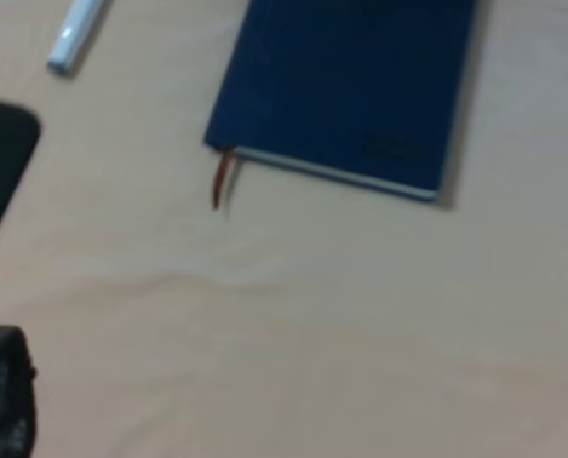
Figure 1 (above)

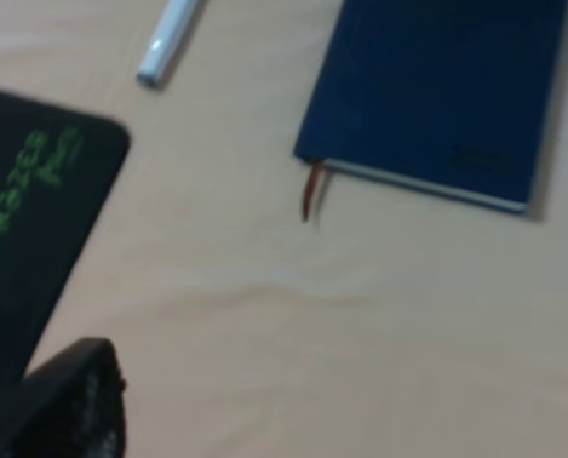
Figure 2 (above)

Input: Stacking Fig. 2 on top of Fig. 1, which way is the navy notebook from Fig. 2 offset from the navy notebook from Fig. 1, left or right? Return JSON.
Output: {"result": "right"}
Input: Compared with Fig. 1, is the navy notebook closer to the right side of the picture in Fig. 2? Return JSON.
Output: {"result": "yes"}
